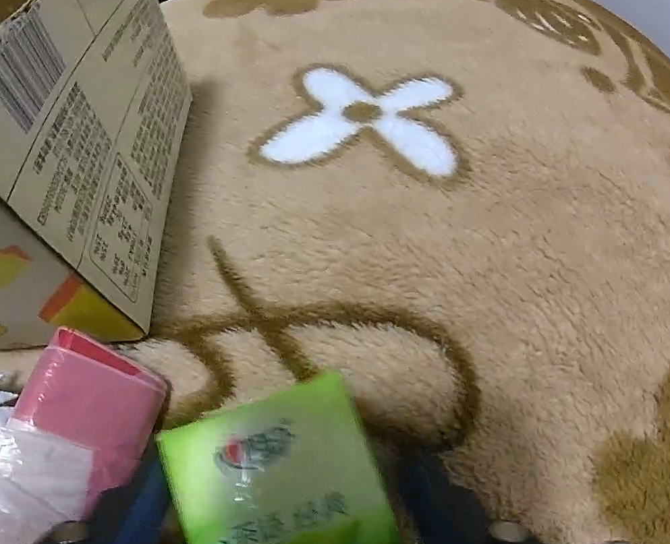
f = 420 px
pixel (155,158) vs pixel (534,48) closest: pixel (155,158)
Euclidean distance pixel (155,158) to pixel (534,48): 228 millimeters
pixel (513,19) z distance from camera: 238 millimeters
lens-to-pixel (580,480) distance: 106 millimeters
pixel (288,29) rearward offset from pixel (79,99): 131 millimeters
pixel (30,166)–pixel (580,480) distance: 180 millimeters
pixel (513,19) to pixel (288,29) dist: 158 millimeters
